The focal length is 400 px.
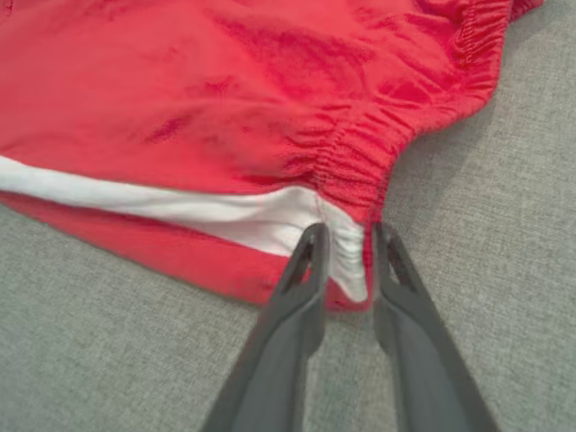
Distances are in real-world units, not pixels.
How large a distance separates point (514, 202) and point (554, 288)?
2.9cm

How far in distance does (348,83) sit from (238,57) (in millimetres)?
56

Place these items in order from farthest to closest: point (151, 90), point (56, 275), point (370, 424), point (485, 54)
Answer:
point (151, 90) → point (56, 275) → point (485, 54) → point (370, 424)

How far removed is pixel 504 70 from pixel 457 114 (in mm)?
47

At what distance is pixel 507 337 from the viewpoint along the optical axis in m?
0.11

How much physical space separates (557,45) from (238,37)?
0.14 m

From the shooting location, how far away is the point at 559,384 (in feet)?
0.32

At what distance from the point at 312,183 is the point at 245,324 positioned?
0.161 feet

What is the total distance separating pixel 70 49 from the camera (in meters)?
0.23

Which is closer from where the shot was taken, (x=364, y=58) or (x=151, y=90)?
(x=364, y=58)

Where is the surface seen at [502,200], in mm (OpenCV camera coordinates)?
(70, -5, 124)

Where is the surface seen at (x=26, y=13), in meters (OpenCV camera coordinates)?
(-0.158, -0.123, 0.254)

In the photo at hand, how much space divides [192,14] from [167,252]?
0.13m

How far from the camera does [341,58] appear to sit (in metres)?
0.15

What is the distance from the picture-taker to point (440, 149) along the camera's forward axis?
0.457ft

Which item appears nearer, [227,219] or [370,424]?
[370,424]

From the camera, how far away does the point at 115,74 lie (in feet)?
0.66

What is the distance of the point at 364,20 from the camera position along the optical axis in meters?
0.17

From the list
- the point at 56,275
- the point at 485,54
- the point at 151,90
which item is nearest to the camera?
the point at 485,54

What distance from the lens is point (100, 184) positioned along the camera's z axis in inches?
6.40

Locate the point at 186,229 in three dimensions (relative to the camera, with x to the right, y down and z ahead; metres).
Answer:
(-0.036, 0.004, 0.150)

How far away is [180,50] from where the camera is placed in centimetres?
19.4
